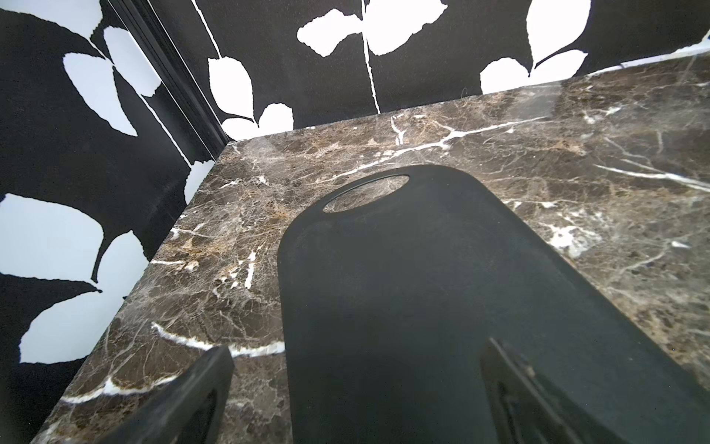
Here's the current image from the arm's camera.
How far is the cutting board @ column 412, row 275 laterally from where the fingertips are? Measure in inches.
1.9 inches to the right
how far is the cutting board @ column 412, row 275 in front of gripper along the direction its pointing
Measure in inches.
3.8 inches
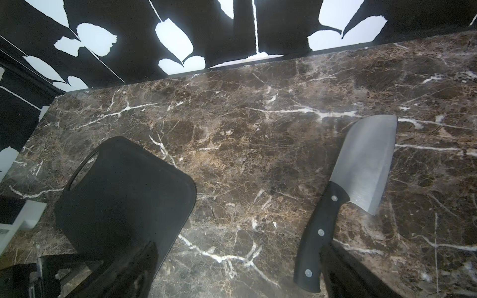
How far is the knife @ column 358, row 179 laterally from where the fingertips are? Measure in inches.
6.4 inches to the right
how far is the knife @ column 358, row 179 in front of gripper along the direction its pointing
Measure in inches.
4.8 inches
